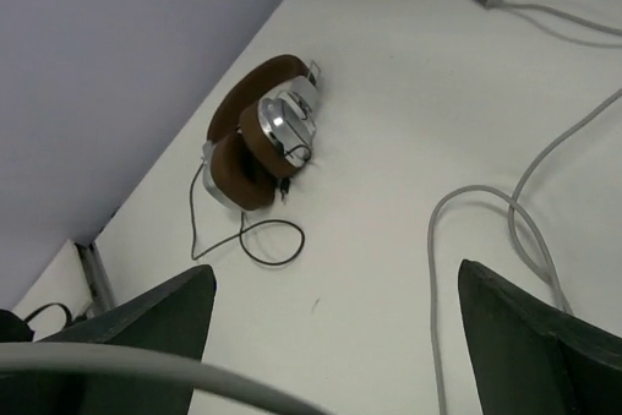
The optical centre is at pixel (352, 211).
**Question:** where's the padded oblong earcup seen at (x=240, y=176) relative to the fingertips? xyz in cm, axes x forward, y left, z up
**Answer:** [31.4, 10.2, 5.3]

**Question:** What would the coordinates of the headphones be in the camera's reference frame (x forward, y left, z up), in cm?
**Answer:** [45.3, 8.5, 7.7]

